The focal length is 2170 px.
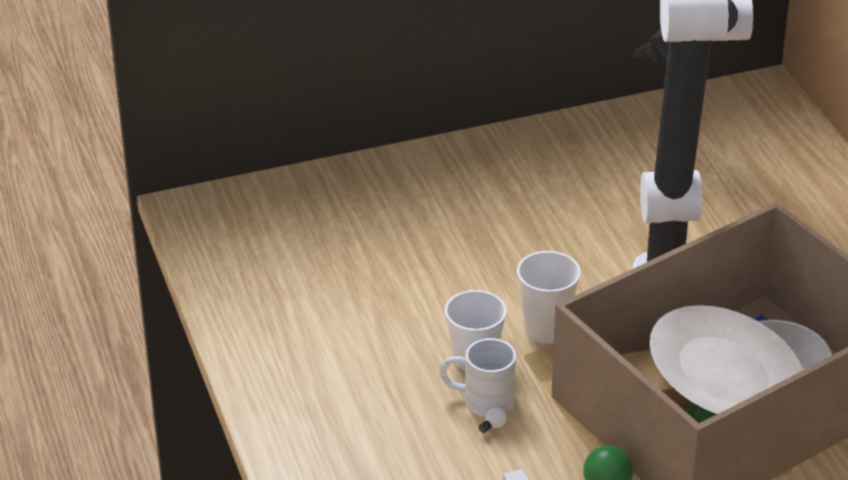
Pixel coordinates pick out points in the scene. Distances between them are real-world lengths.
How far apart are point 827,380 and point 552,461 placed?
0.387 metres

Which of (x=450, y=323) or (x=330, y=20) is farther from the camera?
(x=330, y=20)

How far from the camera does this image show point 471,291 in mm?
3103

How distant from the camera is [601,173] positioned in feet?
11.389

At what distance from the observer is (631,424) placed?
2902 mm

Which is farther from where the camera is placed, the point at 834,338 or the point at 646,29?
the point at 646,29

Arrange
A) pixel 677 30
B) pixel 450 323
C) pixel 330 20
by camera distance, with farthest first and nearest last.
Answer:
1. pixel 330 20
2. pixel 450 323
3. pixel 677 30

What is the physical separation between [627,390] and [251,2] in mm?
870

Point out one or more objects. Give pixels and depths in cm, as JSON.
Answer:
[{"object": "cup", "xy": [545, 290], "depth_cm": 307.4}, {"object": "mug", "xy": [486, 375], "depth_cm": 298.2}]

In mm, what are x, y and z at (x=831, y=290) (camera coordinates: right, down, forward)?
(579, 72, 3085)

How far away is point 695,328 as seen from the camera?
3.036 m

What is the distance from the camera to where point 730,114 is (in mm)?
3596

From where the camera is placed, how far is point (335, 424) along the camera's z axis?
3022mm

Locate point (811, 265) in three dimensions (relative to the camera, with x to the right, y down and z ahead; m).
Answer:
(0.554, 0.036, 3.103)

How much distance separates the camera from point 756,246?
10.327 ft

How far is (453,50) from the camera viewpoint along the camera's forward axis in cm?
346.3

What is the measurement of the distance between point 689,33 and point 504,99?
722 mm

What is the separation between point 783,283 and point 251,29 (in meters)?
0.888
